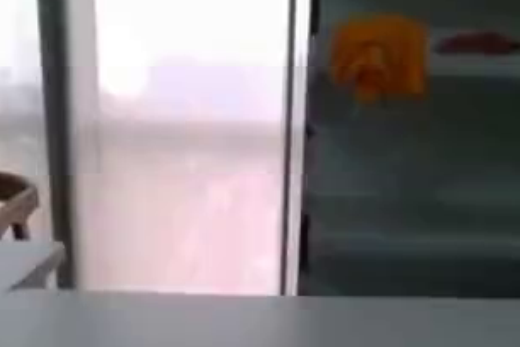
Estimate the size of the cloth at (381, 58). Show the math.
Physical size ≈ 17.8 cm
Edge pixels: (332, 58), (425, 58)
Size in pixels = 425 - 332 = 93 px
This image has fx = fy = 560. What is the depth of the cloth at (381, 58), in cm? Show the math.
Depth = focal length * physical size / size in pixels = 560 * 17.8 / 93 = 107.2 cm
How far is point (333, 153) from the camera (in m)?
1.489
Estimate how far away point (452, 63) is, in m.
1.091
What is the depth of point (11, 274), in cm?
66.2
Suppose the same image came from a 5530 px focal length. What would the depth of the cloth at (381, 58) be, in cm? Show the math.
Depth = focal length * physical size / size in pixels = 5530 * 17.8 / 93 = 1058.4 cm
